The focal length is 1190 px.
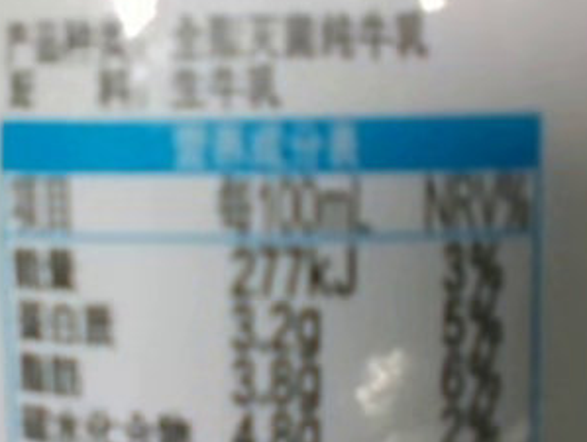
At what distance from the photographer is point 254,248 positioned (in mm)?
68

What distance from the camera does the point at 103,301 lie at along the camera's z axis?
6.8 centimetres

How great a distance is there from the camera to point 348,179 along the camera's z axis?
0.225ft

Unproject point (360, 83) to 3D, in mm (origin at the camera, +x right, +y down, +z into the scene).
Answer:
(4, -8, 69)

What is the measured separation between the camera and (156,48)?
0.223 ft

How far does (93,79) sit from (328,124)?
0.045 ft

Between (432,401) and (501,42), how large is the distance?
0.021 metres

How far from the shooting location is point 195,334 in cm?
6.8

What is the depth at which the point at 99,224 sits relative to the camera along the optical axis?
6.8 centimetres

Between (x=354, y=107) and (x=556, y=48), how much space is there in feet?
0.041

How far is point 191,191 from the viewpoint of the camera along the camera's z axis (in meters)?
0.068

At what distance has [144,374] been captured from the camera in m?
0.068

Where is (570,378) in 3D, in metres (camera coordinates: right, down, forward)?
(0.017, 0.009, 0.073)

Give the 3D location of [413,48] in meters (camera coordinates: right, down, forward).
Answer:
(0.007, -0.010, 0.070)

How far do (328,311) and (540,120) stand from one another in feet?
0.055

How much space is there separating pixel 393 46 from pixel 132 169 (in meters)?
0.017

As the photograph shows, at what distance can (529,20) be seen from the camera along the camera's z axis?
71 mm
